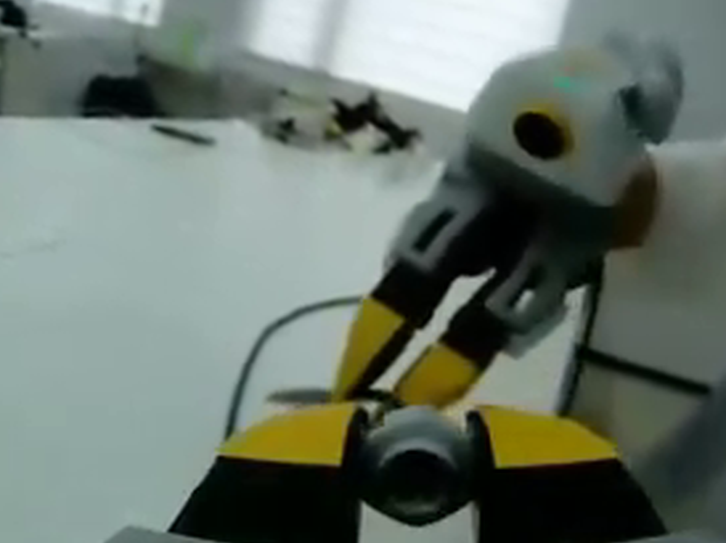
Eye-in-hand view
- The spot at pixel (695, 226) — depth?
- Approx. 274 millimeters
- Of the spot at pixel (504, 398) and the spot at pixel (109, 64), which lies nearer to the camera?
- The spot at pixel (504, 398)
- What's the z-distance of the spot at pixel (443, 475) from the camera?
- Approx. 99 millimeters
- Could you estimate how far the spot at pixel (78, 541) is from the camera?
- Approx. 276 millimeters
